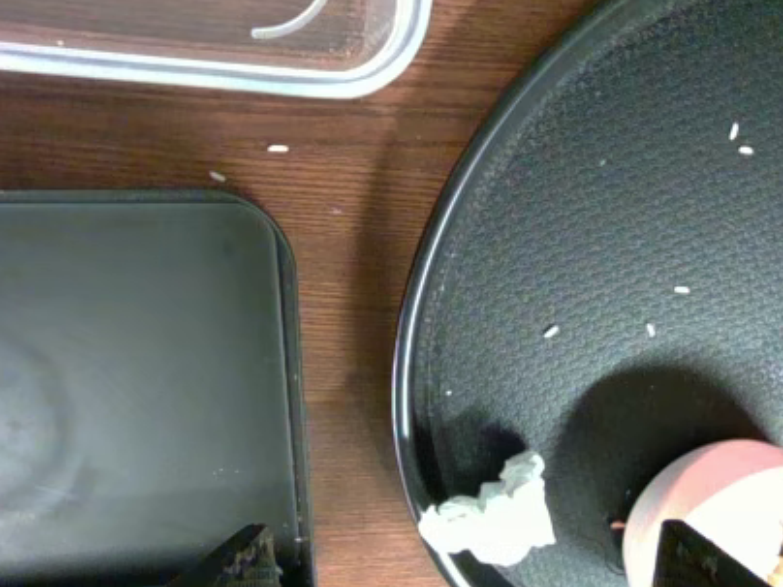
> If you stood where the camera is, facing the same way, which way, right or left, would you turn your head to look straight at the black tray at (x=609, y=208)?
right
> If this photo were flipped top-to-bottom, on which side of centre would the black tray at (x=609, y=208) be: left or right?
right
